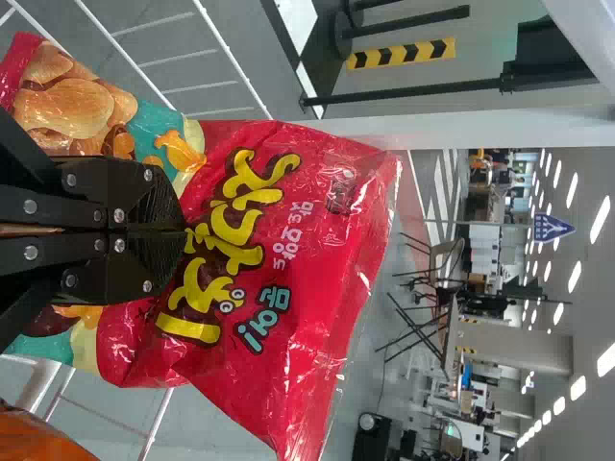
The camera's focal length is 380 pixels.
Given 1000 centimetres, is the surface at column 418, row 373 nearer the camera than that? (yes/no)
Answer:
yes
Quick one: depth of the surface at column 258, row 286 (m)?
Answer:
0.151 metres
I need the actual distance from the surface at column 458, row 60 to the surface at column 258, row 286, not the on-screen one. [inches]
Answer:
111.4 inches
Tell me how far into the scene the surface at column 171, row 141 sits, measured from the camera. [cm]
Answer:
16.7 centimetres
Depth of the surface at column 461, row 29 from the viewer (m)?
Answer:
2.442 metres
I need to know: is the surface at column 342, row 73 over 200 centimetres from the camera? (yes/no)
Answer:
yes
